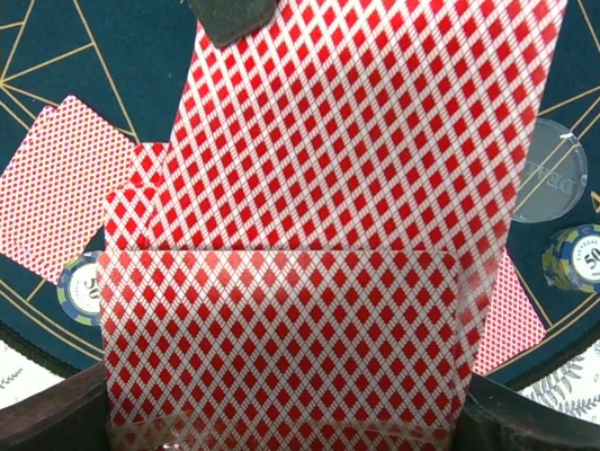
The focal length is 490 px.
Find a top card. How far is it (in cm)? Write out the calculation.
Position in the image: (361, 125)
Endpoints: (178, 117), (531, 130)
Span in pixels = sqrt((531 - 178)^2 + (130 - 117)^2) = 353 px
Real span: about 6.0 cm
Depth = focal length * real span / span in pixels = 490 * 6.0 / 353 = 8.3 cm
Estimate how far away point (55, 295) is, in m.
0.284
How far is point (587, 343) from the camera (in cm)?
30.4
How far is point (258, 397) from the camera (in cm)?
8.8
